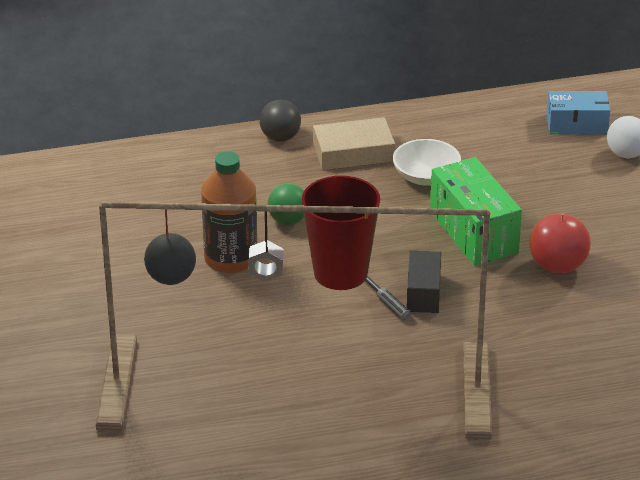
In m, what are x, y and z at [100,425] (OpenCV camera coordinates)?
(-0.251, 0.212, 2.417)

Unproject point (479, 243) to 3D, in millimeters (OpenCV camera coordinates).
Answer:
(199, 4, 2640)

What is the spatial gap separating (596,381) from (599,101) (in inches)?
20.98

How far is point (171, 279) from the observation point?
2349 mm

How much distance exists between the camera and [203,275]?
2648 millimetres

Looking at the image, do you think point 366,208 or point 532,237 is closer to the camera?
point 366,208

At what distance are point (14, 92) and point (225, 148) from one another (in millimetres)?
1820

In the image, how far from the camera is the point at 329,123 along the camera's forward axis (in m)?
2.91

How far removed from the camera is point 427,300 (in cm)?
257.5

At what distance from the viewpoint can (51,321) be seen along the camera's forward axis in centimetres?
257.8

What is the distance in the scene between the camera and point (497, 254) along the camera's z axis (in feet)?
8.74

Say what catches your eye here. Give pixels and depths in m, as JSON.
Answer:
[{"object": "ball", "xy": [280, 120], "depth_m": 2.839}]

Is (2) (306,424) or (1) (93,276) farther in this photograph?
(1) (93,276)

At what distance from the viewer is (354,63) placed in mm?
4679

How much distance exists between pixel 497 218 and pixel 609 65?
83.21 inches

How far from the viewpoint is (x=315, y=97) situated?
4573mm

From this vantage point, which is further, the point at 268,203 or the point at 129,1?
the point at 129,1

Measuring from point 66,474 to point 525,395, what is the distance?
0.54 metres
